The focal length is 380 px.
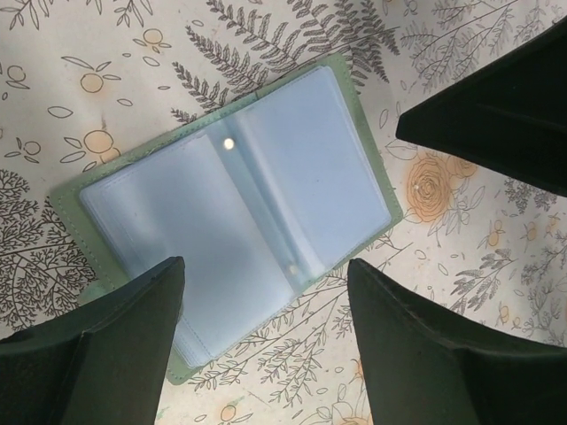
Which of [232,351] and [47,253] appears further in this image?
[232,351]

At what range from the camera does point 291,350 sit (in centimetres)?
20.7

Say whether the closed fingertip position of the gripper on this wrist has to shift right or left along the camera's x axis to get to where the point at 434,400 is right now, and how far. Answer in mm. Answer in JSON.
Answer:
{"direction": "right", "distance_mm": 35}

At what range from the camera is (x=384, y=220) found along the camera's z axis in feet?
0.763

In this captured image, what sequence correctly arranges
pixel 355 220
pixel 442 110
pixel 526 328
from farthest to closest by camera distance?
pixel 526 328 → pixel 355 220 → pixel 442 110

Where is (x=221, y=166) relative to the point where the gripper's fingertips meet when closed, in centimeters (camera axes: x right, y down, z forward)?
(-2.2, -4.2, 3.0)

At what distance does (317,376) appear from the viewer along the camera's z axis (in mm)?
217

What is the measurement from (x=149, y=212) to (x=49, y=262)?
0.145 ft

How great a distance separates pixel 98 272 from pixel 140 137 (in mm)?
61

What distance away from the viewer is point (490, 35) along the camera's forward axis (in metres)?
0.268

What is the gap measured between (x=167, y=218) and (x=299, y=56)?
0.351 feet

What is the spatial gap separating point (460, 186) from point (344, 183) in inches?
3.85

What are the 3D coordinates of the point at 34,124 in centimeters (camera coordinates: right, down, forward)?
(-9.8, -3.5, 14.6)

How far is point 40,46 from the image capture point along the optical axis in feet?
0.477

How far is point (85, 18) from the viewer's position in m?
0.152

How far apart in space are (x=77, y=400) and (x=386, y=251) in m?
0.197

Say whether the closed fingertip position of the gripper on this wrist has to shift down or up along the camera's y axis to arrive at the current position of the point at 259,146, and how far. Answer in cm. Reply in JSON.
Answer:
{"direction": "up", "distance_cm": 5.3}

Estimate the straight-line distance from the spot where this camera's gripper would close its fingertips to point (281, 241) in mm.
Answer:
52

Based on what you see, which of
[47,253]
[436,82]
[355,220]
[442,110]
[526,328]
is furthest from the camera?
[526,328]

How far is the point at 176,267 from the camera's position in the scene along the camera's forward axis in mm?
137

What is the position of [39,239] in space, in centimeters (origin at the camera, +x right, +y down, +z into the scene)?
(-9.8, 1.1, 14.9)

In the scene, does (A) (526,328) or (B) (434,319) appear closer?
(B) (434,319)

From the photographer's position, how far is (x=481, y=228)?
0.276 metres

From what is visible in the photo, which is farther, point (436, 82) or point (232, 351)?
point (436, 82)

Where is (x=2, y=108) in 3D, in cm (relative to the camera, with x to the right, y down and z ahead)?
(-10.7, -4.0, 14.1)

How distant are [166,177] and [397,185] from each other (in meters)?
0.139

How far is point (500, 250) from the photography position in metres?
0.288
